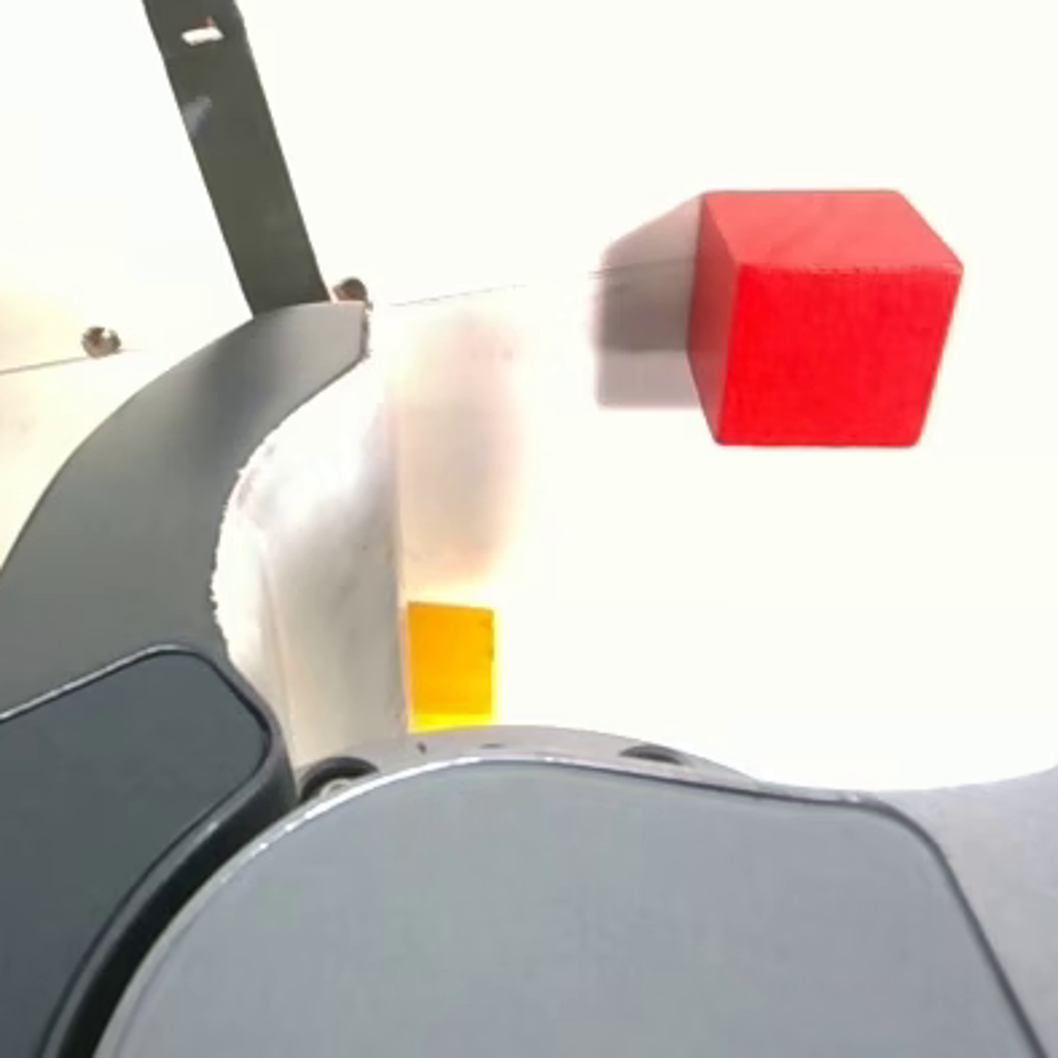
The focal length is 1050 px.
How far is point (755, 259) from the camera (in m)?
0.20
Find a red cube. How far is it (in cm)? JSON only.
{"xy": [823, 285], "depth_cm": 19.1}
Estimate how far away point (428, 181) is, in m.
0.23
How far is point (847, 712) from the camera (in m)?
0.30
